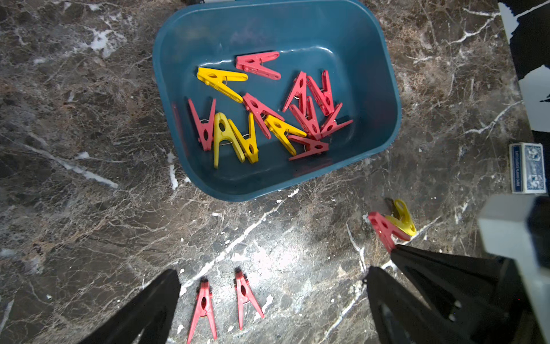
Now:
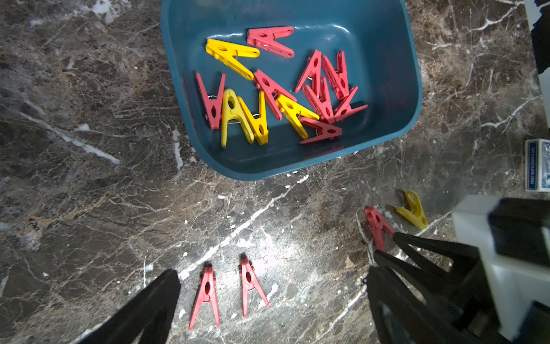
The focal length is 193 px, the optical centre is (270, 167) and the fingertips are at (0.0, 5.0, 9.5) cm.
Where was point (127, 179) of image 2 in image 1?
[125, 201]
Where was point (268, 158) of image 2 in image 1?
[258, 175]
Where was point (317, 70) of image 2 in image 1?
[303, 89]
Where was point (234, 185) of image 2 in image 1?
[227, 203]
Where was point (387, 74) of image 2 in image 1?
[368, 91]
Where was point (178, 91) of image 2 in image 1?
[168, 116]
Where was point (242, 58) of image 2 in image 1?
[232, 83]
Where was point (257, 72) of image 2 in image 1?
[245, 95]
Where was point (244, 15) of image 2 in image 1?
[232, 43]
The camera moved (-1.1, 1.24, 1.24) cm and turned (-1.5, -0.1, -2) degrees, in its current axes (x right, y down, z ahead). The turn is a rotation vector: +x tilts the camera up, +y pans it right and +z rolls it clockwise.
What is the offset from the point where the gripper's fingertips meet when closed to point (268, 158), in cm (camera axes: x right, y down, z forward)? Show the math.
Same point in image 1: (258, 175)
Lens distortion: small, but non-square pixels can throw off triangulation
Depth ≈ 22.0 cm
Right of the camera = (x - centre x) * depth / focal length = (268 - 270) * 22.0 / 193 = -0.2 cm
Down from the camera = (y - centre y) * depth / focal length = (158 - 167) * 22.0 / 193 = -1.0 cm
From the fingertips = (right, down, depth) - fingertips = (-0.2, -1.0, 22.0) - (0.0, 5.0, 9.5) = (-0.2, -6.0, 12.5) cm
Between the fingers? no
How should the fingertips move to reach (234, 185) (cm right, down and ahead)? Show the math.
Same point in image 1: (227, 203)
Lens distortion: small, but non-square pixels can throw off triangulation
Depth ≈ 21.7 cm
Right of the camera = (x - centre x) * depth / focal length = (234 - 270) * 21.7 / 193 = -4.0 cm
Down from the camera = (y - centre y) * depth / focal length = (185 - 167) * 21.7 / 193 = 2.0 cm
From the fingertips = (right, down, depth) - fingertips = (-4.0, 2.0, 21.7) - (0.0, 5.0, 9.5) = (-4.0, -3.0, 12.2) cm
Between the fingers? no
